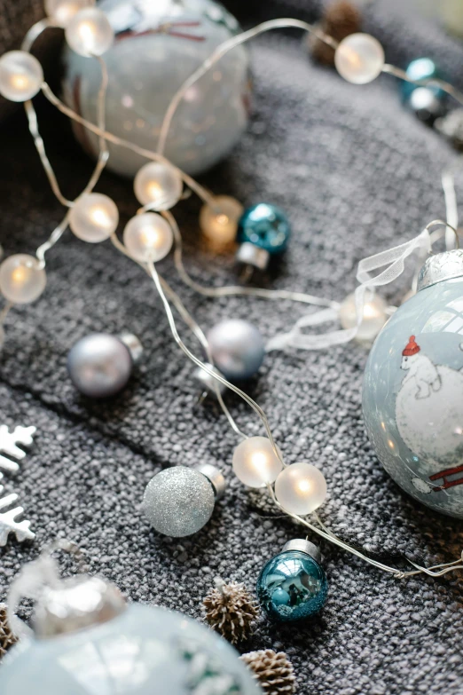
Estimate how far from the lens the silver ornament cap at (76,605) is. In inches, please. The camera is 13.1 inches from the silver ornament cap at (76,605).
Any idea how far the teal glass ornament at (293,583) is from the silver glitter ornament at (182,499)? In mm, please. The distance is about 54 millimetres.
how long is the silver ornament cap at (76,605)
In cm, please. Approximately 2.9 centimetres.
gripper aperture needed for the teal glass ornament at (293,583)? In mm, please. Maybe 26 millimetres.
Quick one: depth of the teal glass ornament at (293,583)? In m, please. It's roughly 0.383 metres from the lens.
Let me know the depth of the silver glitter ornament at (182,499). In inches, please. About 15.8 inches.
